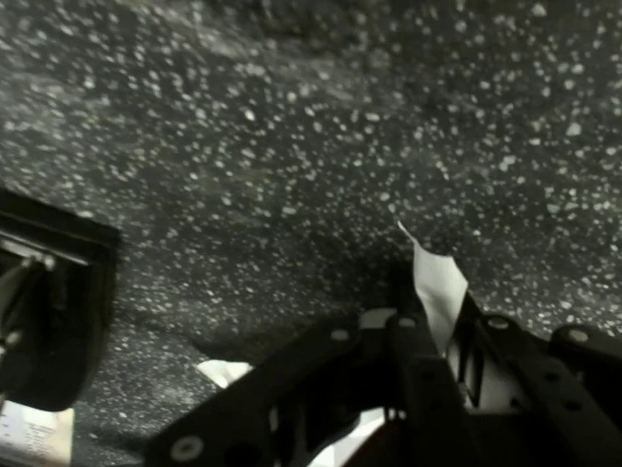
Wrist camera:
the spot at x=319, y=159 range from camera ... 14.5 centimetres
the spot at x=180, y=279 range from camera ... 19.6 centimetres
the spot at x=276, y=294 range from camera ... 19.1 centimetres
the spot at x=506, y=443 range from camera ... 8.5 centimetres
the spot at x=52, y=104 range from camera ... 15.0 centimetres
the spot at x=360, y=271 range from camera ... 17.3 centimetres
